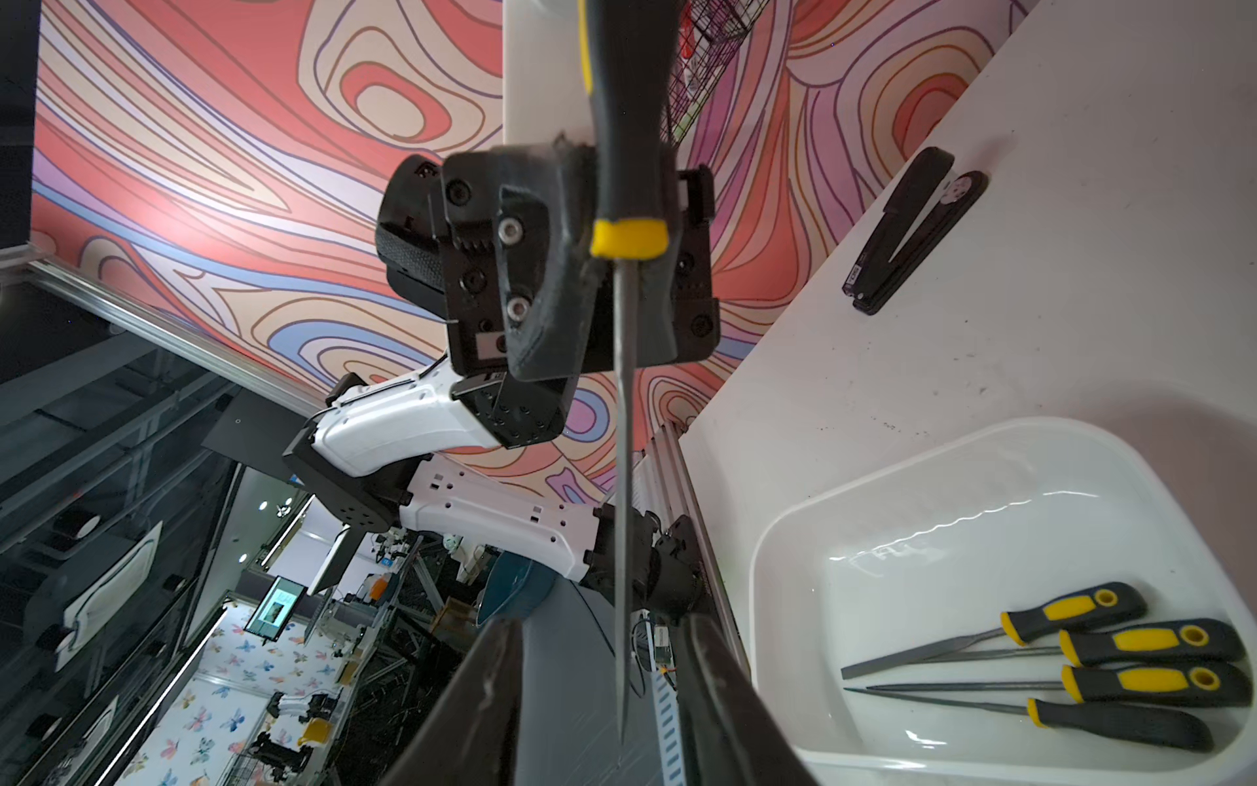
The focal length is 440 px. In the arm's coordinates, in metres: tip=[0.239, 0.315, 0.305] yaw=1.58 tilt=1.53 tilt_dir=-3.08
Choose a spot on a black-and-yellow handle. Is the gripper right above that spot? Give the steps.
Black-and-yellow handle: pixel (1110, 604)
Going straight down, the gripper lands: below the picture
Offset right in the picture: about 0.069 m
Offset up in the picture: about 0.091 m
Picture right, in the arm's axes = (cos(yaw), sin(yaw)) = (cos(1.58), sin(1.58)) = (-0.009, 1.000)
Picture up, in the arm's axes = (-sin(yaw), cos(yaw)) = (-1.000, -0.009)
Move = offset right * picture right + offset up * picture up = 0.069 * (-0.009, 1.000) + 0.091 * (-1.000, -0.009) = (-0.092, 0.068) m
New position = tip + move = (0.239, 0.315) + (-0.092, 0.068) = (0.147, 0.383) m
Distance to move = sqrt((-0.092)^2 + 0.068^2) = 0.114 m
Lined up (within 0.02 m)? 0.114 >= 0.02, so no
